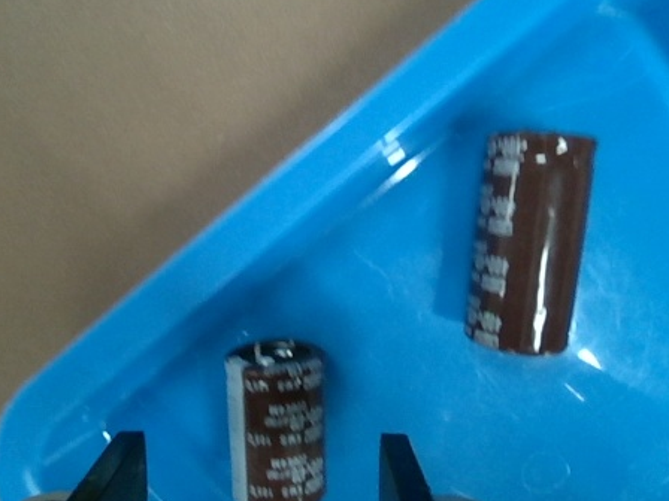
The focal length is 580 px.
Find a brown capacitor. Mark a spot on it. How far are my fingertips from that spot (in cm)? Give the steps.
Where the fingertips would meet: at (261, 479), depth ≈ 16.4 cm
Brown capacitor: at (536, 184), depth ≈ 15.3 cm
Forward = object depth - fingertip depth = 15.3 - 16.4 = -1.1 cm
Right of the fingertips ≈ 7.4 cm
Down from the fingertips ≈ -8.3 cm
Straight-line distance = √(forward² + right² + down²) = √((-1.1)² + 7.4² + (-8.3)²) = 11.2 cm
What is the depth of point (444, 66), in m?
0.14
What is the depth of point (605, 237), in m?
0.18
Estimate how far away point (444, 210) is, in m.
0.18
